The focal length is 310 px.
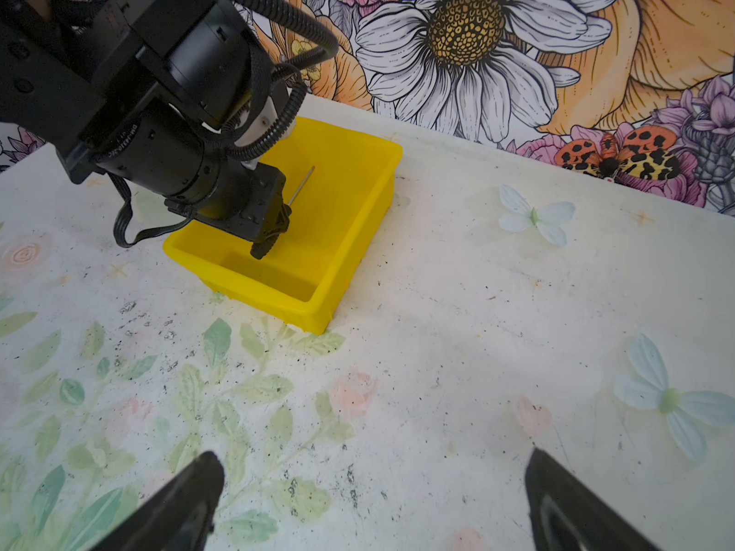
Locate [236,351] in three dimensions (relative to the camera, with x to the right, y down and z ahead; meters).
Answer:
(-0.143, 0.079, 0.337)

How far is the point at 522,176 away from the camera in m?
0.467

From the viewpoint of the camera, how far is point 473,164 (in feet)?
1.586

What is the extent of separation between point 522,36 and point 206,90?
0.411 m

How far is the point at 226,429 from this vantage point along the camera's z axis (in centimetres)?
29.6

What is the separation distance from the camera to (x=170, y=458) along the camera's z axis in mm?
284

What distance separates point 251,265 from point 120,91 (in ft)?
0.752

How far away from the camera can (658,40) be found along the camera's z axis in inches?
13.82

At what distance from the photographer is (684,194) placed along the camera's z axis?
44.5 centimetres

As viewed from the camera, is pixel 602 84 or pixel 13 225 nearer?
pixel 602 84

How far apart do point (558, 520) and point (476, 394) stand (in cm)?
24.7

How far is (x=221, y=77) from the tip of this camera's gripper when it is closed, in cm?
21.0

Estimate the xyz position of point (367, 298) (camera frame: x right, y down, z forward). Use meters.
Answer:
(0.001, 0.027, 0.366)

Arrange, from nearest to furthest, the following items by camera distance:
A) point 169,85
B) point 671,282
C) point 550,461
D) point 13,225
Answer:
point 550,461 < point 169,85 < point 671,282 < point 13,225

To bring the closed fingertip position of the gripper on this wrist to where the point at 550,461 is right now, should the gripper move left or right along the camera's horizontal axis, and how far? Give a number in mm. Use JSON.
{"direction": "right", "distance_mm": 49}

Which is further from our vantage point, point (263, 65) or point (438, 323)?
point (438, 323)

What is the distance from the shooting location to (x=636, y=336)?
33.1cm

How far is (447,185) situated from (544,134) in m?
0.172

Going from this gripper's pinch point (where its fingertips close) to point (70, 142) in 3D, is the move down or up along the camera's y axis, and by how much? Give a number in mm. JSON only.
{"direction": "up", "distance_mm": 119}

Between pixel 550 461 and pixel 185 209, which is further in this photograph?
pixel 185 209

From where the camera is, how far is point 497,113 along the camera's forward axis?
0.487 meters

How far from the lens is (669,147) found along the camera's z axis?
16.31 inches

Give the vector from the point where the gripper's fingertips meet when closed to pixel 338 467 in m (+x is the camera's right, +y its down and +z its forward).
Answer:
(-0.027, 0.111, 0.184)

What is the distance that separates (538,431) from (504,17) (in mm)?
462

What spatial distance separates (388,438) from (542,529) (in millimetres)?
225

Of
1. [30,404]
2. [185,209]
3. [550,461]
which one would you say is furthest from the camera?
[30,404]

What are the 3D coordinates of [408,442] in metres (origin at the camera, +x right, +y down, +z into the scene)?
(0.039, 0.149, 0.285)
